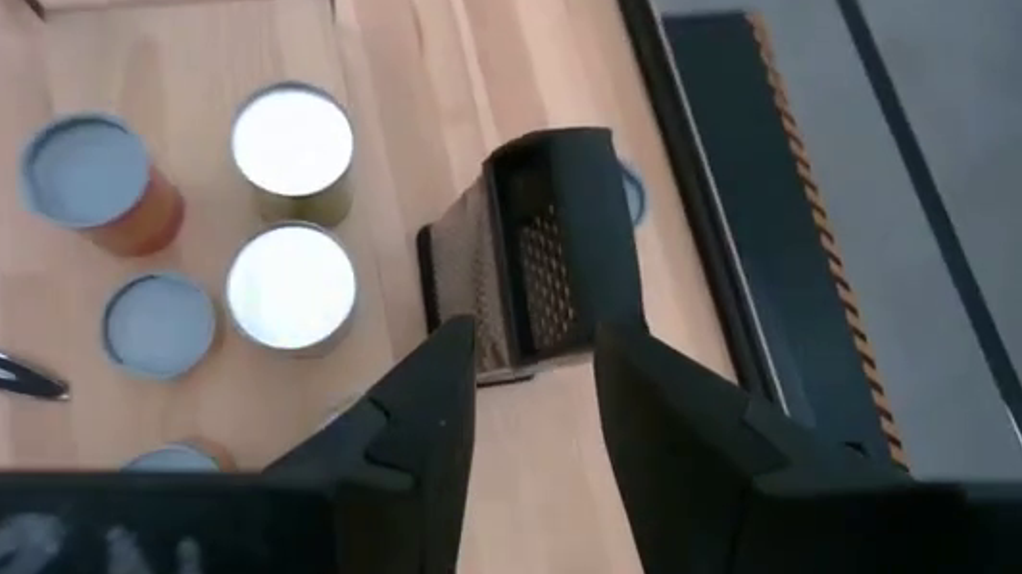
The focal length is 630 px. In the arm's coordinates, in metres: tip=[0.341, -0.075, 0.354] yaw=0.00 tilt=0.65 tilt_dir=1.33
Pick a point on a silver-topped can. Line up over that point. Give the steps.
Silver-topped can: pixel (291, 121)
Spot straight below the gripper: (394, 393)
Offset right in the picture ≈ -0.073 m
Offset up in the picture ≈ 0.141 m
Picture right, in the arm's axes = (cos(yaw), sin(yaw)) = (cos(0.00), sin(0.00)) = (1.000, 0.000)
Picture up, in the arm's axes = (-sin(yaw), cos(yaw)) = (0.000, 1.000)
Move = offset right * picture right + offset up * picture up = -0.073 * (1.000, 0.000) + 0.141 * (0.000, 1.000) = (-0.073, 0.141) m
Goal = tip + move = (0.341, -0.075) + (-0.073, 0.141) = (0.268, 0.066) m
Distance to move = sqrt((-0.073)^2 + 0.141^2) = 0.159 m
Lined up to begin with (within 0.02 m)? 0.159 >= 0.02, so no
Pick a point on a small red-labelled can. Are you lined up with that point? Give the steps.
Small red-labelled can: pixel (98, 189)
Spot straight below the gripper: (394, 393)
Offset right in the picture ≈ -0.171 m
Offset up in the picture ≈ 0.101 m
Picture right, in the arm's axes = (cos(yaw), sin(yaw)) = (cos(0.00), sin(0.00)) = (1.000, 0.000)
Picture up, in the arm's axes = (-sin(yaw), cos(yaw)) = (0.000, 1.000)
Move = offset right * picture right + offset up * picture up = -0.171 * (1.000, 0.000) + 0.101 * (0.000, 1.000) = (-0.171, 0.101) m
Goal = tip + move = (0.341, -0.075) + (-0.171, 0.101) = (0.170, 0.026) m
Distance to move = sqrt((-0.171)^2 + 0.101^2) = 0.199 m
Lined up (within 0.02 m)? 0.199 >= 0.02, so no
